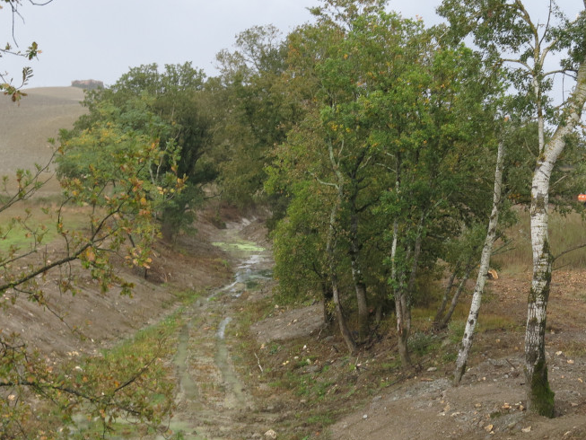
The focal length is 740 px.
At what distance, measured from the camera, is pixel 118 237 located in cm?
750

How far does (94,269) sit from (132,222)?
2.06ft

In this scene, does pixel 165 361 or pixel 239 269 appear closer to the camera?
pixel 165 361

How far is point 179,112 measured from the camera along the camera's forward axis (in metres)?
54.7

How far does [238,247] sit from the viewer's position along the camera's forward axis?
71045mm

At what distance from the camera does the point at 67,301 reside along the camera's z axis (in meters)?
33.4

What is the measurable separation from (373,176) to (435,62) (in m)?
6.54

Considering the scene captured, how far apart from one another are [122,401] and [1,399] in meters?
1.40

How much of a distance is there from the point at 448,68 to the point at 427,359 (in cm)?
901

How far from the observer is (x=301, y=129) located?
28.8 metres

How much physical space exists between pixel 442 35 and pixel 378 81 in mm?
3562

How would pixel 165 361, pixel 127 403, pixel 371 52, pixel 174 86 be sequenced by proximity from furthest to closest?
1. pixel 174 86
2. pixel 165 361
3. pixel 371 52
4. pixel 127 403

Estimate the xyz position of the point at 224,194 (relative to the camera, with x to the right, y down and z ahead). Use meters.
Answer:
(-4.88, -1.83, 52.49)

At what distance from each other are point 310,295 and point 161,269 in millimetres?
19767

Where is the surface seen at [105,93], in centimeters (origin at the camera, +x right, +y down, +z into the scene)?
(-1484, -997, 5793)

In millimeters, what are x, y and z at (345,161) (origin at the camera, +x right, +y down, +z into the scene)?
(1770, -2005, 25306)

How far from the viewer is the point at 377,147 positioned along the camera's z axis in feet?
76.2

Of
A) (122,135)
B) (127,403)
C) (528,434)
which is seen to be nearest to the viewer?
(127,403)

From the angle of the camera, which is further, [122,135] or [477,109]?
[122,135]

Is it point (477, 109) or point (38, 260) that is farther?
point (38, 260)

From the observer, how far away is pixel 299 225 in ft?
90.8

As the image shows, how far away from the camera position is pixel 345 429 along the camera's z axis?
20764 millimetres

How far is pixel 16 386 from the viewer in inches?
314
